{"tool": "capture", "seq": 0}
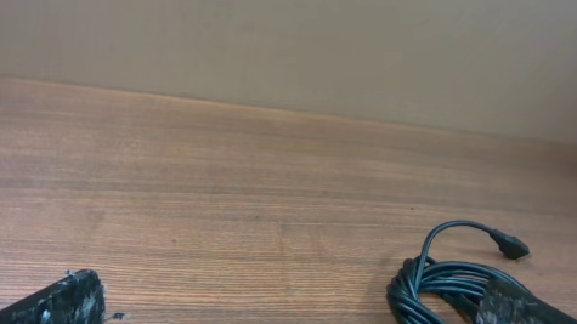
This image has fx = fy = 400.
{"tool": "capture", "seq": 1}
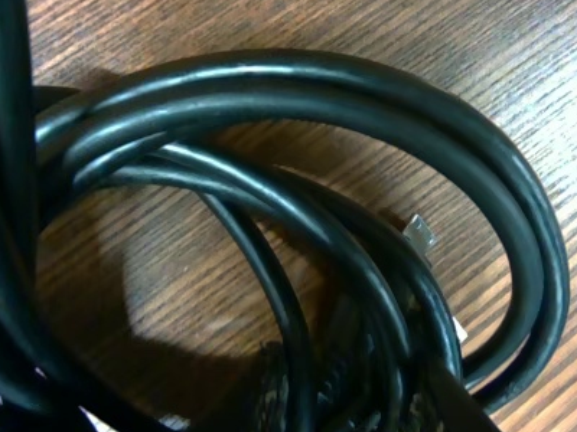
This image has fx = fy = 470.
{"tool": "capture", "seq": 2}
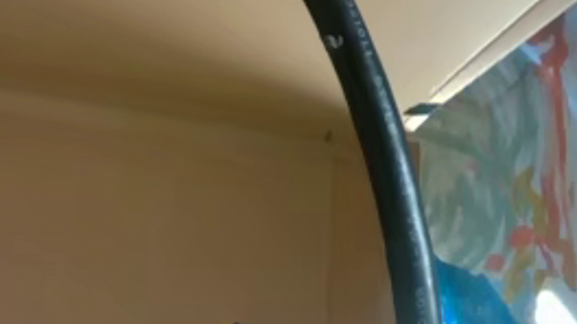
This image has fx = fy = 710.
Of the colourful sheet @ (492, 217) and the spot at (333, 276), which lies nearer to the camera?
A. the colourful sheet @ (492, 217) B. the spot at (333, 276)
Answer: B. the spot at (333, 276)
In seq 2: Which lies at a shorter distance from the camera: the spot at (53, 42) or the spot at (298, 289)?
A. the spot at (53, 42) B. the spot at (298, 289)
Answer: A. the spot at (53, 42)
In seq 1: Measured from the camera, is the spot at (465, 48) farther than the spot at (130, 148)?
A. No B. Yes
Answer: B. Yes
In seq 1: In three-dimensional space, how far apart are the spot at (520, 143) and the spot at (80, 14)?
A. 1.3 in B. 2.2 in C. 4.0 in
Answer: C. 4.0 in
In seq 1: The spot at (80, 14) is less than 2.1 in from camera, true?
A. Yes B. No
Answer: B. No
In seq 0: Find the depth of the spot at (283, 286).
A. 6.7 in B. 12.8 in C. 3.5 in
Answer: B. 12.8 in
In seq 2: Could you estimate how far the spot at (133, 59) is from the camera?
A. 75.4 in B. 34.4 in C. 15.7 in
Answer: B. 34.4 in
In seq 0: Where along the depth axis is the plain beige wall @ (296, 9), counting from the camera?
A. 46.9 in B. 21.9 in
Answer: B. 21.9 in
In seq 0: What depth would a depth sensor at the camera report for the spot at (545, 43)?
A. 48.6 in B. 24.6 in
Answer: B. 24.6 in
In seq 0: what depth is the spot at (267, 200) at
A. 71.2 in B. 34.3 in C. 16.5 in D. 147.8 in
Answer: C. 16.5 in
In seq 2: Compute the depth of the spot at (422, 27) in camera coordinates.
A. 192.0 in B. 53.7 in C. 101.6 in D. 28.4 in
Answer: D. 28.4 in
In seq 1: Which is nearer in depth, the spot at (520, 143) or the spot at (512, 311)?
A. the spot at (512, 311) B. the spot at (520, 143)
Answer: A. the spot at (512, 311)
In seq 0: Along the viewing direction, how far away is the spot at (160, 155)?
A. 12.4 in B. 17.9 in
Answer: B. 17.9 in
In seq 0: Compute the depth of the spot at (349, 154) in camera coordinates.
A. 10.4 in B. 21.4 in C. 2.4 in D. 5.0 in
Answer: B. 21.4 in
